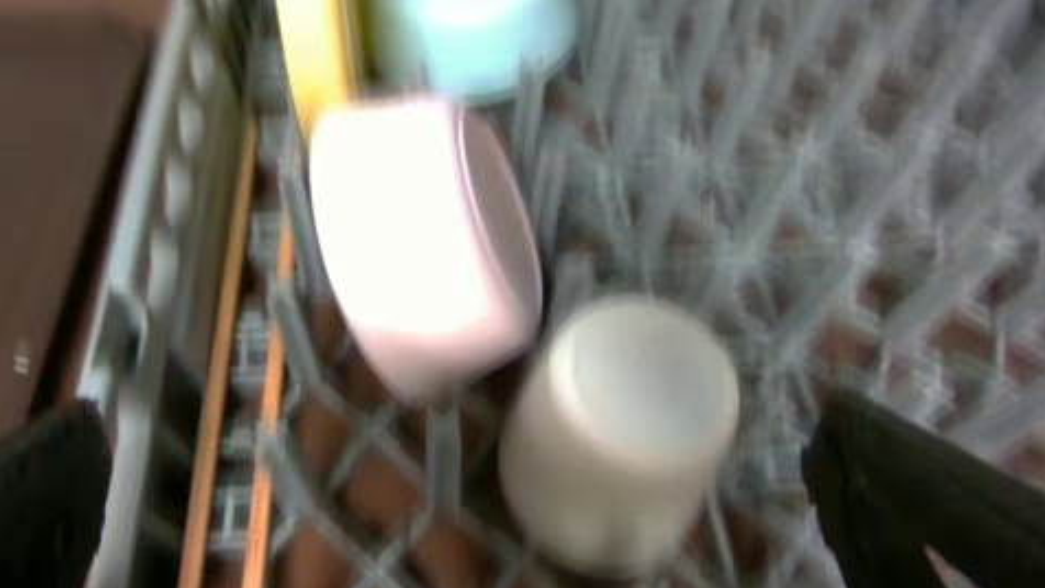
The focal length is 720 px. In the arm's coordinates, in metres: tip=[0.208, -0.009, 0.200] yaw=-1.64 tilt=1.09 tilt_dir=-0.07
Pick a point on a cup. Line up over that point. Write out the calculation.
Cup: at (624, 431)
Where the gripper would land: below the picture
Offset right in the picture ≈ 0.049 m
Offset up in the picture ≈ 0.042 m
Picture right, in the arm's axes = (cos(yaw), sin(yaw)) = (cos(-1.64), sin(-1.64)) = (-0.069, -0.998)
Picture up, in the arm's axes = (-sin(yaw), cos(yaw)) = (0.998, -0.069)
Move = offset right · picture right + offset up · picture up = 0.049 · (-0.069, -0.998) + 0.042 · (0.998, -0.069) = (0.039, -0.052) m
New position = tip + move = (0.208, -0.009) + (0.039, -0.052) = (0.247, -0.061) m
Length of the move = √(0.039² + (-0.052)²) = 0.065 m
Lined up to begin with (within 0.02 m)? 0.065 ≥ 0.02, so no
